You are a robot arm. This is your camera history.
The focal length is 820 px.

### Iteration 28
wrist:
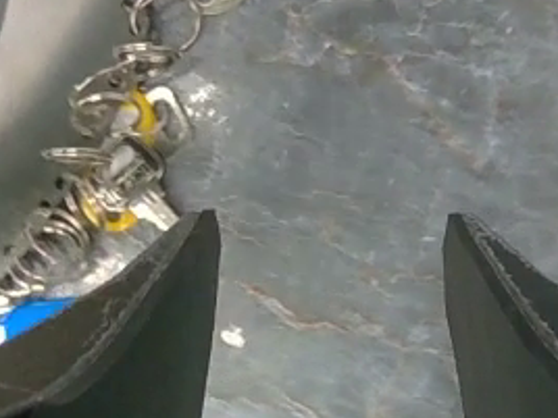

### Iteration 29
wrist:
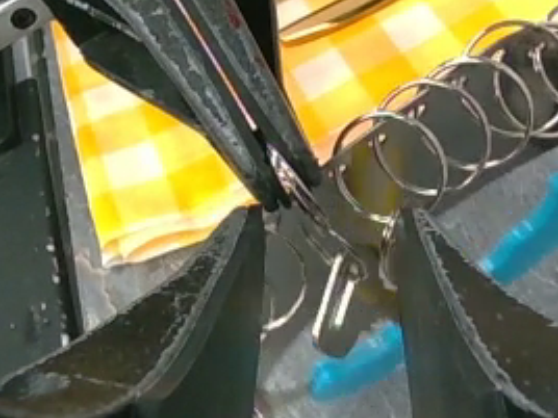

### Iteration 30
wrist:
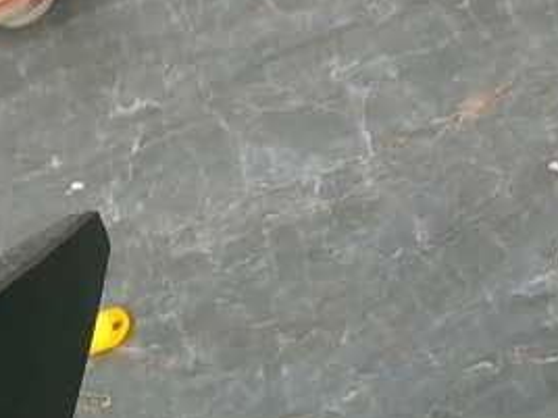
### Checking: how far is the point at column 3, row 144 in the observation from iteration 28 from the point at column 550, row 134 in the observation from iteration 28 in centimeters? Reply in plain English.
Best guess: 18.6 cm.

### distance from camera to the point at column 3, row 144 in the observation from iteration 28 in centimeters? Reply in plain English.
I'd say 29.0 cm.

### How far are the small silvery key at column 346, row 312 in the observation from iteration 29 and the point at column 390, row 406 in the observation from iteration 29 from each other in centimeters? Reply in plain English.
It's about 16.0 cm.

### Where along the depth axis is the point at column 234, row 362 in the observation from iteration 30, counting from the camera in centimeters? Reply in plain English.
Around 40.4 cm.

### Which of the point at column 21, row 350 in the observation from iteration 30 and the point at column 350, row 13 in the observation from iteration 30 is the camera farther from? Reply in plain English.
It's the point at column 350, row 13 in the observation from iteration 30.

